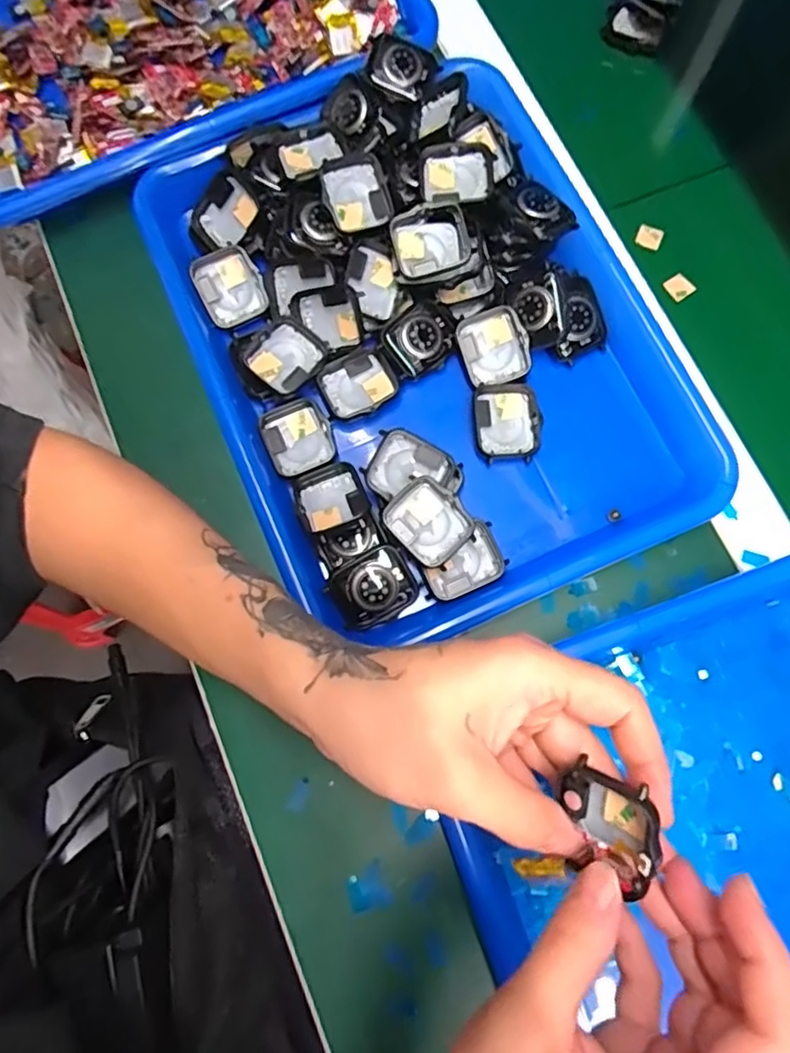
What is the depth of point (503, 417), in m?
0.347
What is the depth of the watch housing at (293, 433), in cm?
35.3
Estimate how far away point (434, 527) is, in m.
0.324
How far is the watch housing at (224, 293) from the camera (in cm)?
37.7
